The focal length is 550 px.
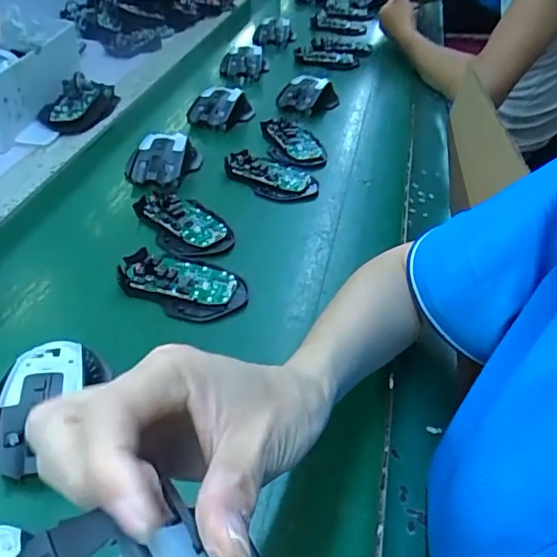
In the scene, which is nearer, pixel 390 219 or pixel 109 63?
pixel 390 219

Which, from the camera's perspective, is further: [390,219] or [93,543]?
[390,219]

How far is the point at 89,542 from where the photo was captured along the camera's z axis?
0.533ft

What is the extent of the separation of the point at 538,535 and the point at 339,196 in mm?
459

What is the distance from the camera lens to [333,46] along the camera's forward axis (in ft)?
3.32

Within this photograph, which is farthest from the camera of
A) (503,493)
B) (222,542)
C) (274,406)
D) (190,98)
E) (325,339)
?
(190,98)

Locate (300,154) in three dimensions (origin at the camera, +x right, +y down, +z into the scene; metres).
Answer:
(0.027, -0.157, 0.696)

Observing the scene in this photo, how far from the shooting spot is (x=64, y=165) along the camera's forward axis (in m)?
0.65

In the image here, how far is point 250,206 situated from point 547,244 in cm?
36.9

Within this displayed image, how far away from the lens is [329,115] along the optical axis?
81.5 centimetres

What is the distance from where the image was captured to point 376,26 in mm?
1106

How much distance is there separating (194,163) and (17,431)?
396 mm

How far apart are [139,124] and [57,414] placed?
65.2 cm

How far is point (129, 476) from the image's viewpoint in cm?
15.5

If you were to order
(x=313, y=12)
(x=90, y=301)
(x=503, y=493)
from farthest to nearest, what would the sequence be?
(x=313, y=12) > (x=90, y=301) > (x=503, y=493)

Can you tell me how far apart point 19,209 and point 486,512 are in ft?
1.66

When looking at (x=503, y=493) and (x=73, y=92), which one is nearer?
(x=503, y=493)

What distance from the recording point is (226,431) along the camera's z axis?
0.647ft

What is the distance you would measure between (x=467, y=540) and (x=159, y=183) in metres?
0.47

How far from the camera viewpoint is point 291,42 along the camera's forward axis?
40.24 inches

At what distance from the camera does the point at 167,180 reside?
24.03 inches

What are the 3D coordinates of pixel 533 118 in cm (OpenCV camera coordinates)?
(49.0, -30.7, 105.2)

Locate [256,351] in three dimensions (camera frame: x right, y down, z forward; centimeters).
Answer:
(-1.9, 6.6, 49.4)
